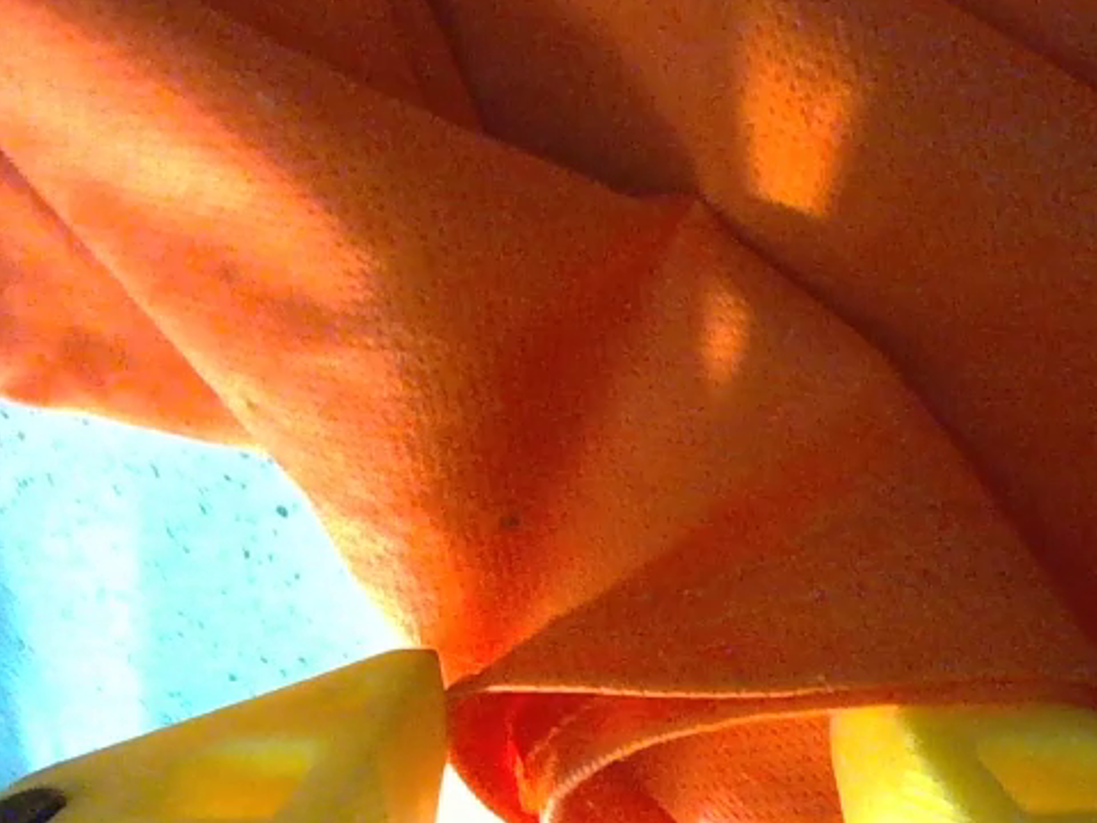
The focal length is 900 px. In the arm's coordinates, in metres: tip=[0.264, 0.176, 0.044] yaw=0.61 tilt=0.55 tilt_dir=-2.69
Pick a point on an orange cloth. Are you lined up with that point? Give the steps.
Orange cloth: pixel (913, 373)
Where the gripper would land: (638, 693)
Gap right in the image ≈ 0.018 m
Gap up in the image ≈ 0.030 m
Image right, in the arm's axes = (cos(yaw), sin(yaw)) = (cos(0.61), sin(0.61)) = (0.820, 0.573)
Image up, in the arm's axes = (-sin(yaw), cos(yaw)) = (-0.573, 0.820)
Move = gap right · image right + gap up · image up = 0.018 · (0.820, 0.573) + 0.030 · (-0.573, 0.820) = (-0.002, 0.035) m
Target = tip + move = (0.264, 0.176) + (-0.002, 0.035) = (0.262, 0.211) m
Length of the move = √((-0.002)² + 0.035²) = 0.035 m
Lined up (within 0.02 m)? 0.035 ≥ 0.02, so no
